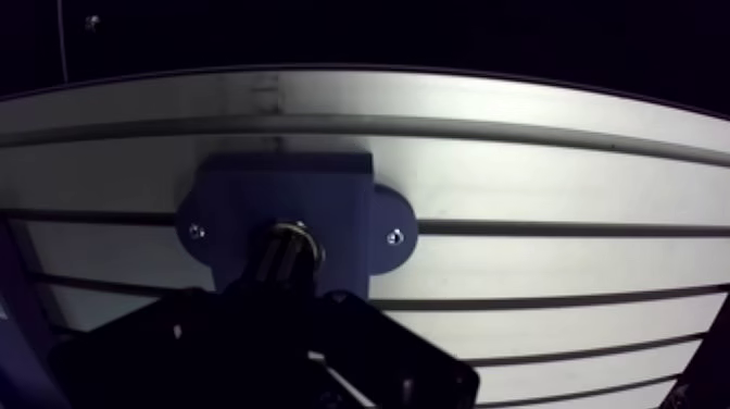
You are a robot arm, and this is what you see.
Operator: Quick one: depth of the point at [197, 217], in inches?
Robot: 7.5 inches
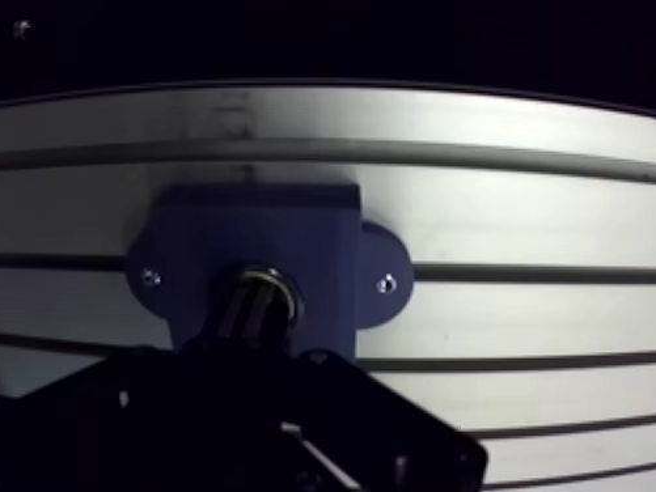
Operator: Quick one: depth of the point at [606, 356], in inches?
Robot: 9.0 inches
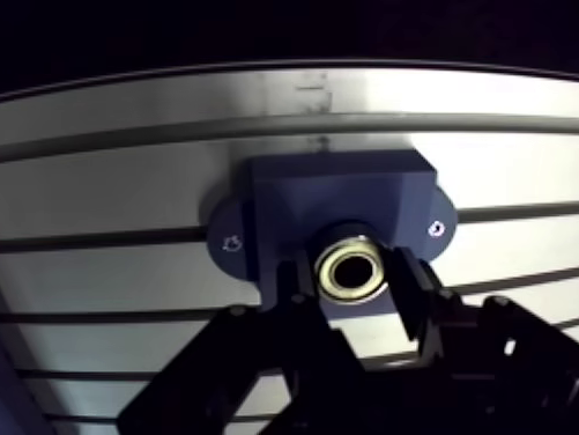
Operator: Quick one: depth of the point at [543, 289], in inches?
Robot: 9.9 inches
